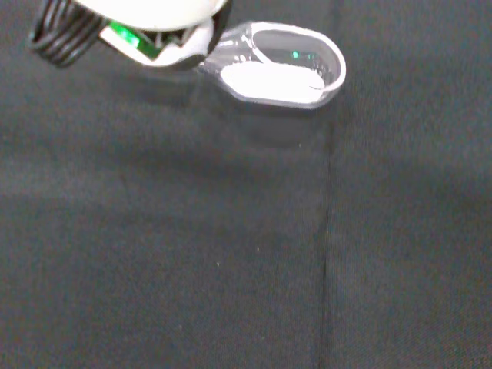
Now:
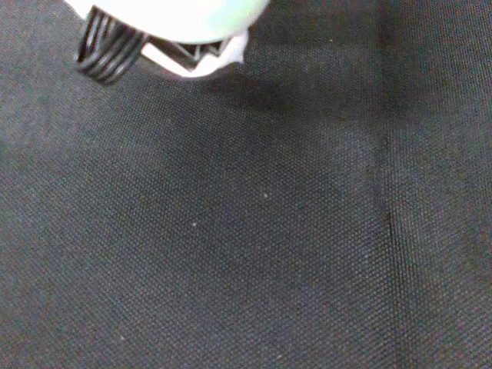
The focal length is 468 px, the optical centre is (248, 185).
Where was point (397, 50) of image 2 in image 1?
[338, 151]
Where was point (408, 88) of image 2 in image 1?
[342, 178]
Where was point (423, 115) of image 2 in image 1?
[349, 197]
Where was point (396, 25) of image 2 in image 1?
[339, 132]
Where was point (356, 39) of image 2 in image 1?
[314, 141]
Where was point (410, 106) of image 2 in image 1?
[342, 191]
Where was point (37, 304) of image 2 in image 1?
[131, 304]
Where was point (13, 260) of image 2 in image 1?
[115, 279]
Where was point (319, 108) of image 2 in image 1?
[289, 189]
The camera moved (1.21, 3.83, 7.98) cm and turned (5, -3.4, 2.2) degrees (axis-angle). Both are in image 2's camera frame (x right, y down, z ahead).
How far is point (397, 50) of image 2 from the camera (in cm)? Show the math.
In image 1: (338, 151)
Lens distortion: small
Without the rotation = (338, 151) rotated by (-5, 3.4, -2.2) degrees = (366, 188)
Disparity in y = 188 - 50 = 138 px
Pixels from centre = 188 - 185 = 3 px
Depth = (focal length · move down - pixels from centre · move ahead) / disparity = (468 · 3.83 - 3 · 7.98) / 138 = (1792.44 - 23.94) / 138 = 1768.5 / 138 = 12.8 cm
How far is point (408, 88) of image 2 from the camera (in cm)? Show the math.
In image 1: (342, 178)
Lens distortion: small
Without the rotation = (342, 178) rotated by (-5, 3.4, -2.2) degrees = (372, 215)
Disparity in y = 215 - 88 = 127 px
Pixels from centre = 215 - 185 = 30 px
Depth = (focal length · move down - pixels from centre · move ahead) / disparity = (468 · 3.83 - 30 · 7.98) / 127 = (1792.44 - 239.4) / 127 = 1553.04 / 127 = 12.2 cm
